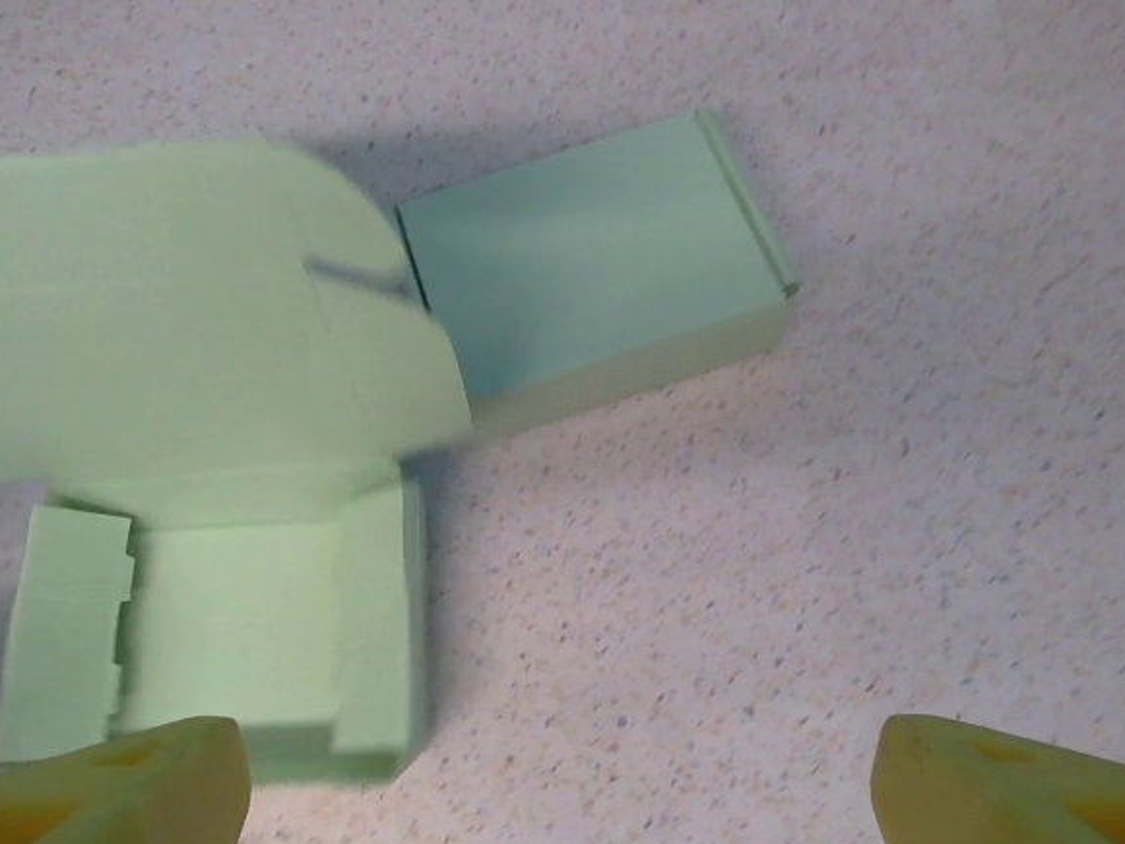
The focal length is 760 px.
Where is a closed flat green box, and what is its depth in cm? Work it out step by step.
Pixel: (594, 262)
Edges: (564, 151), (643, 391)
Span in the image = sqrt((643 - 564)^2 + (391 - 151)^2) = 253 px
Actual span: about 11.1 cm
Depth = focal length * actual span / span in the image = 760 * 11.1 / 253 = 33.3 cm
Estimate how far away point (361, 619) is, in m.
0.294
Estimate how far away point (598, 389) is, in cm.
32.4
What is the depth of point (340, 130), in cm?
39.9
